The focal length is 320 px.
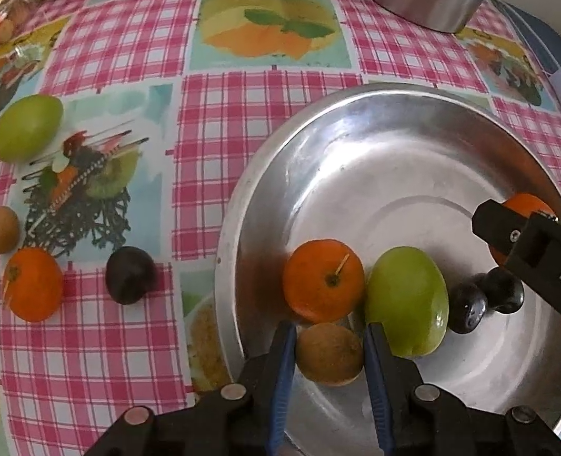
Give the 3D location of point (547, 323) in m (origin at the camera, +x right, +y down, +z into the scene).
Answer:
(0.179, 0.063, 0.157)

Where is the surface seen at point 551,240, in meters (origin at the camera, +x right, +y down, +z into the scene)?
(0.065, 0.002, 0.058)

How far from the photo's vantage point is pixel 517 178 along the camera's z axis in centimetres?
17.9

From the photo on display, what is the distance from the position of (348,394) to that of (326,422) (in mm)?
19

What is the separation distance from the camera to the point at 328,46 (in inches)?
8.48

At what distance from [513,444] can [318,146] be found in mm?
152

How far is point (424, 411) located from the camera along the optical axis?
0.063 m

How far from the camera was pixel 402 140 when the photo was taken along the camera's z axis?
18.5 cm

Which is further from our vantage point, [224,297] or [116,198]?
[116,198]

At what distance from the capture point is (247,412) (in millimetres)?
71

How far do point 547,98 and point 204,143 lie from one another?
351mm

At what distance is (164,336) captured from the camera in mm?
145

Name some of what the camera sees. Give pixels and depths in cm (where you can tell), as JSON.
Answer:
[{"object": "green fruit", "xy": [27, 127]}, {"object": "brown kiwi", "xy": [329, 353], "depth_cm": 10.5}, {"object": "plum", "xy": [129, 274], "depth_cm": 13.4}, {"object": "steel basin", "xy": [373, 149], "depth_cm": 18.2}]

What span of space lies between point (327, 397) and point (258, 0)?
29.6cm

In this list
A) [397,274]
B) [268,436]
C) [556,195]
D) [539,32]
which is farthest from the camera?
[539,32]

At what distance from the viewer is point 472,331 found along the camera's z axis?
158 mm

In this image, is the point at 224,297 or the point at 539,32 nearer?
the point at 224,297

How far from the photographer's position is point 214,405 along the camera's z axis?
0.228 ft
